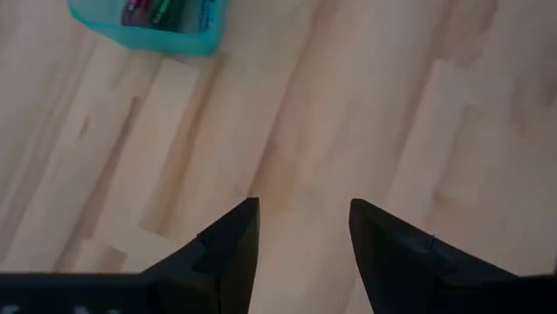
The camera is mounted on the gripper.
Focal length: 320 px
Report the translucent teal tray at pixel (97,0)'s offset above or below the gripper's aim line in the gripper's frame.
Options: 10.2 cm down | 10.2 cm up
10.2 cm up
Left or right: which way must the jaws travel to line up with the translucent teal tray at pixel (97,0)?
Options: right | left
left
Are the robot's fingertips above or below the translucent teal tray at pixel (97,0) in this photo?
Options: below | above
below
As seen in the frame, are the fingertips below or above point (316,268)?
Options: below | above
above
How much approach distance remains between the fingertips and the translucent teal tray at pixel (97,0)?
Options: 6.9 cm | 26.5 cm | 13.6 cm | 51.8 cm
26.5 cm
